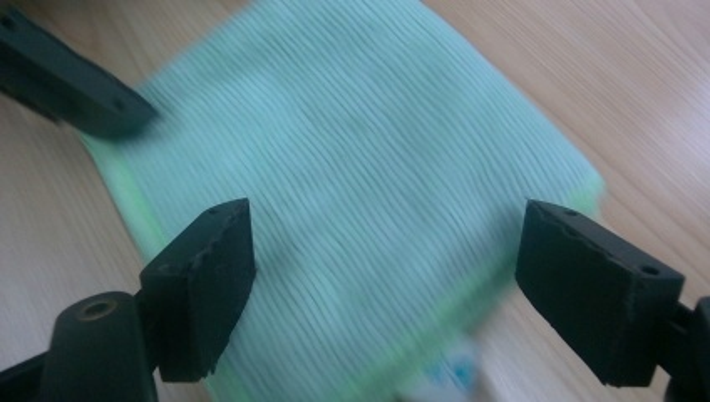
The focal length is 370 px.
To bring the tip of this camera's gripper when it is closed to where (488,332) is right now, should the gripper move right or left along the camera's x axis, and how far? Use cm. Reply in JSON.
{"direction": "right", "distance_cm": 3.2}

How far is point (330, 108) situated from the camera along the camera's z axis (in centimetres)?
11.3

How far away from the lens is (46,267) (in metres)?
0.108

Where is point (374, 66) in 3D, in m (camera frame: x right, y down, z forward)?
(0.006, -0.044, 0.119)

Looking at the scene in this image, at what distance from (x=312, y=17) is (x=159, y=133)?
66mm

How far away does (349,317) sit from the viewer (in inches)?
3.49

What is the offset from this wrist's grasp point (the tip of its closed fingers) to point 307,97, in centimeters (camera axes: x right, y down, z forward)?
(-2.4, -3.9, 0.4)

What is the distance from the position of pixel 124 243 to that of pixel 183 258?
0.064 meters

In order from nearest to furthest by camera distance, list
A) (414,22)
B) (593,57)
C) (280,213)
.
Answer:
(280,213) < (414,22) < (593,57)

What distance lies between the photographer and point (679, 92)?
6.24 inches

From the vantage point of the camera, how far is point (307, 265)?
0.305ft

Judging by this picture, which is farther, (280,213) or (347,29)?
(347,29)

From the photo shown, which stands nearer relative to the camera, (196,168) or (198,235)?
(198,235)

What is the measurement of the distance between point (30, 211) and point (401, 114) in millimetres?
121

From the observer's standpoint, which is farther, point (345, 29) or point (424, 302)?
point (345, 29)

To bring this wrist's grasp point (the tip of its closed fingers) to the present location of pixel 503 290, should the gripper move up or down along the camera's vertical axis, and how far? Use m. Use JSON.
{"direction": "down", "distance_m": 0.019}

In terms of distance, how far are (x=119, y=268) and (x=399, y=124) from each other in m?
0.095

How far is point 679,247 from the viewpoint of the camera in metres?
0.128

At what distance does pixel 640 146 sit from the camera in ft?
0.475

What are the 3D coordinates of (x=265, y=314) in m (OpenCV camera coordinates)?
(-0.022, 0.028, 0.088)

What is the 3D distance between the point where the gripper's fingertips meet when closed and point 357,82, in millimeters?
45

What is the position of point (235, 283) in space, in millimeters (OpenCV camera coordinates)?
(-26, 18, 79)

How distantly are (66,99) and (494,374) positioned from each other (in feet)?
0.456

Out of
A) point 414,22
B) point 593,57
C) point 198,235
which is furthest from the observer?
point 593,57

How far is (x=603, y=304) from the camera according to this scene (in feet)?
0.221

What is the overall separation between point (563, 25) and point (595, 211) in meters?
0.096

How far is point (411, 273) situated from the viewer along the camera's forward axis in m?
0.093
